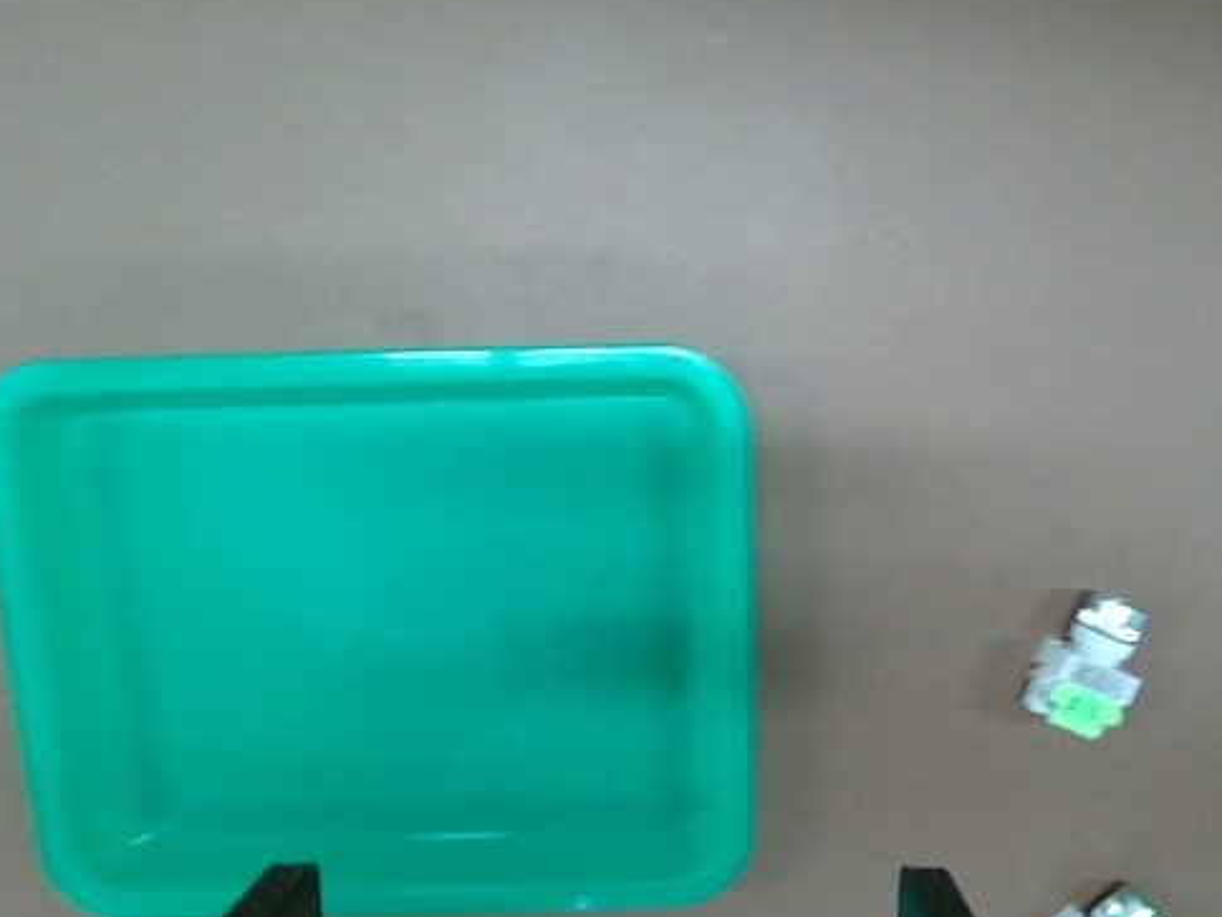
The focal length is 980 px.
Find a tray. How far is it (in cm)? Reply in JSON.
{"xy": [362, 610], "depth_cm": 46.6}
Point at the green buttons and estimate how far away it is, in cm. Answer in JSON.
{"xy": [1086, 660], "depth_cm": 45.7}
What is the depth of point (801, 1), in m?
0.417
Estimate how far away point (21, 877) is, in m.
0.492
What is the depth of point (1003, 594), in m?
0.472
